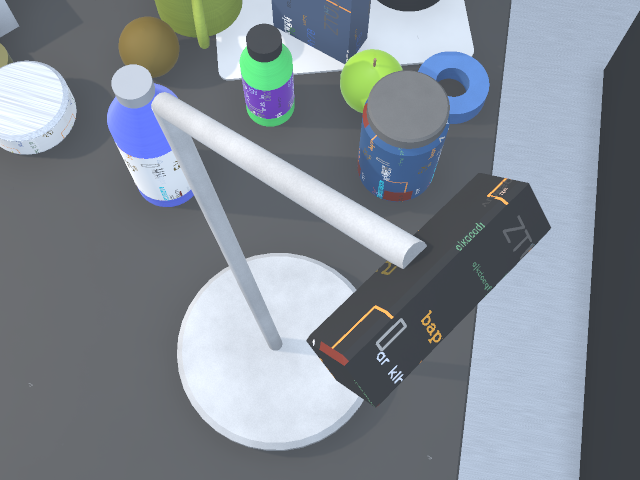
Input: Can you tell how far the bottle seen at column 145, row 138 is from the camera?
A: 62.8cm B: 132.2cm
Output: A
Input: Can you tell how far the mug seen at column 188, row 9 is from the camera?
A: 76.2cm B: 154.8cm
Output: A
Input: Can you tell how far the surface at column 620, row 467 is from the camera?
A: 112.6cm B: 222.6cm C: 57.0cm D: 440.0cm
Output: A
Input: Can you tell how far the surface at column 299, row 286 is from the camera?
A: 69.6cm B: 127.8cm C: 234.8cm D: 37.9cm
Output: A
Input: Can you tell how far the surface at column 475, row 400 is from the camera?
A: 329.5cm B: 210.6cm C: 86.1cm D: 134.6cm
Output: D
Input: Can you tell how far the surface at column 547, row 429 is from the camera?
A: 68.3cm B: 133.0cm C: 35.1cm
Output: B
